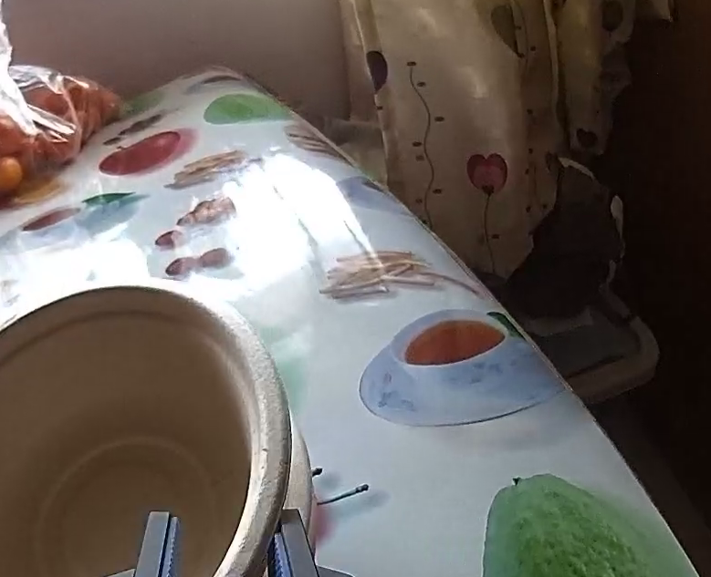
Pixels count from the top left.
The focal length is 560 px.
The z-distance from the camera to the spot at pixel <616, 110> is 87.3 centimeters.
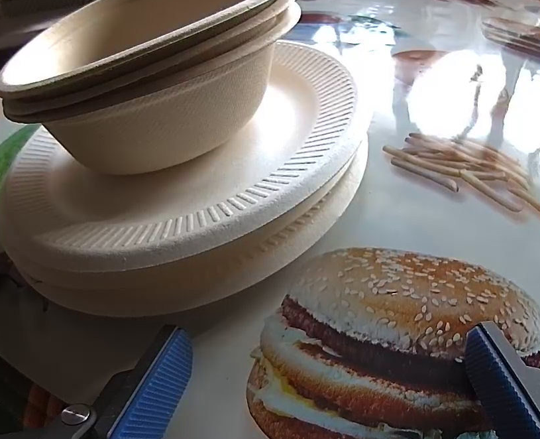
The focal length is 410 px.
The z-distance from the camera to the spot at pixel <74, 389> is 12.1 centimeters.
